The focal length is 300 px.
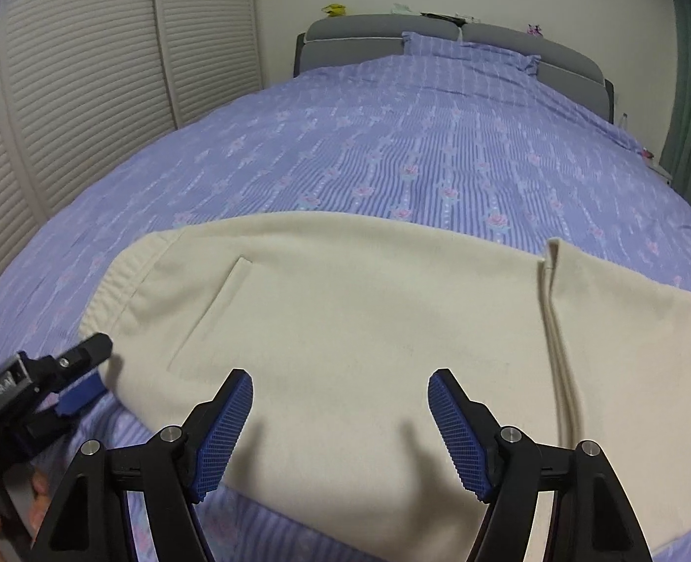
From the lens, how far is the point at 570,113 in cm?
85.1

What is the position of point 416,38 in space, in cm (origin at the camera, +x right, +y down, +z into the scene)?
(35.7, -120.0, 112.4)

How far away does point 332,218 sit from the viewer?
238mm

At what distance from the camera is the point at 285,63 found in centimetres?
166.3

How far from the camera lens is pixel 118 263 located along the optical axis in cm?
21.0

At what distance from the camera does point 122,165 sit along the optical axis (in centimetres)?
54.6

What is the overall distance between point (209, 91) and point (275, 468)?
184.7cm

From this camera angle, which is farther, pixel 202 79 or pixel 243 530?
pixel 202 79

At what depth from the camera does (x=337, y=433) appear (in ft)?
0.46

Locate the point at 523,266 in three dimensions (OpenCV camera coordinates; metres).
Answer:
(0.138, -0.012, 0.208)

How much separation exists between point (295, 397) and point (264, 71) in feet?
7.47

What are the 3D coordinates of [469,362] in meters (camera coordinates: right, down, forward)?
(0.074, 0.048, 0.166)

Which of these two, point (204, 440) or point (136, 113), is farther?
point (136, 113)

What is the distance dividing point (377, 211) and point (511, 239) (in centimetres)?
13.4

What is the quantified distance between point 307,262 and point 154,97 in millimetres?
1486

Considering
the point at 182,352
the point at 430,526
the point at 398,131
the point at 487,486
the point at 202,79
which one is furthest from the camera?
the point at 202,79

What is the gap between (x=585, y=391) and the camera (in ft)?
0.47

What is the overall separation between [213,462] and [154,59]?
1658 millimetres

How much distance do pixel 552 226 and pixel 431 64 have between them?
1.10 m

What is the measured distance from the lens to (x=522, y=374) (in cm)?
15.7

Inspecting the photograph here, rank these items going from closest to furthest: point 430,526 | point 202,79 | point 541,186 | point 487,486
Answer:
point 487,486, point 430,526, point 541,186, point 202,79

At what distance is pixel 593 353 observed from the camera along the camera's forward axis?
160 mm
